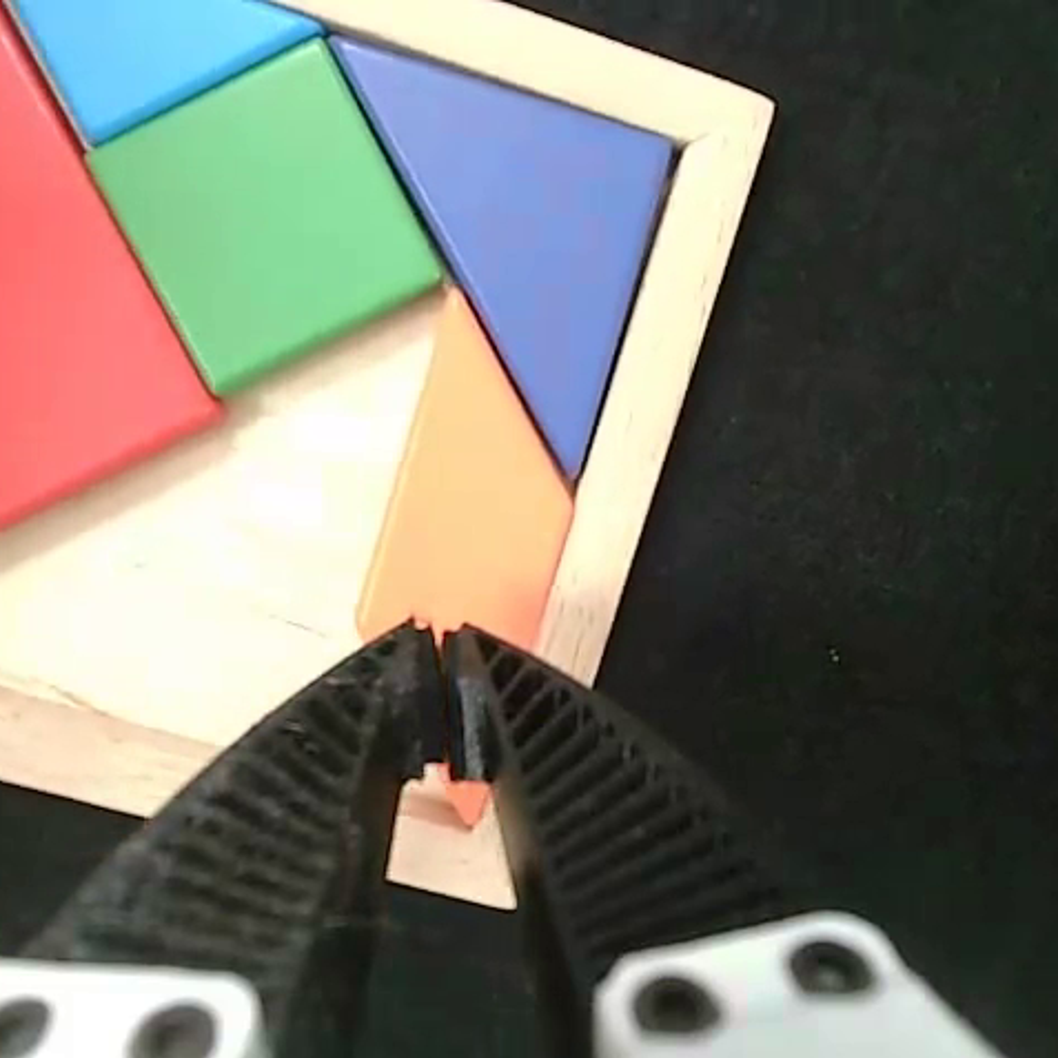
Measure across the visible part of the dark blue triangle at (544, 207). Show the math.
Real size ≈ 3.6 cm
Opposite edges: (447, 260), (669, 140)
Size in pixels = sqrt((669 - 447)^2 + (260 - 140)^2) = 252 px
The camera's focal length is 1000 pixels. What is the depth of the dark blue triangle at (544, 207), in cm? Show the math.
Distance = focal length * real size / size in pixels = 1000 * 3.6 / 252 = 14.3 cm
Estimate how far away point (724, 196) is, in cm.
14.4
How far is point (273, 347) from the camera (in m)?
0.14
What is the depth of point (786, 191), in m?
0.15
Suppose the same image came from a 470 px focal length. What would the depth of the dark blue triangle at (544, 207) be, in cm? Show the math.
Distance = focal length * real size / size in pixels = 470 * 3.6 / 252 = 6.7 cm
